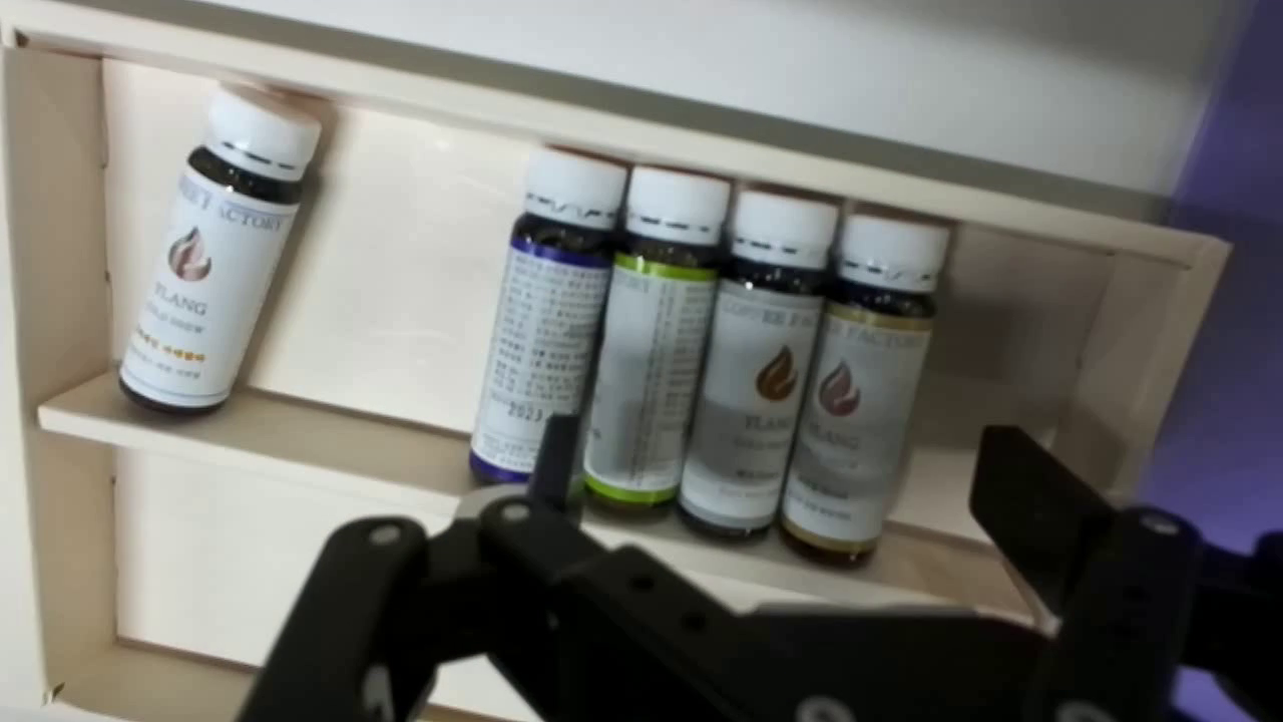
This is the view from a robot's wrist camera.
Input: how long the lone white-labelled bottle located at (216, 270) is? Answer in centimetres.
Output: About 7.9 cm
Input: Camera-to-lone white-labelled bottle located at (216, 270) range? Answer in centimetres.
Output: About 17.1 cm
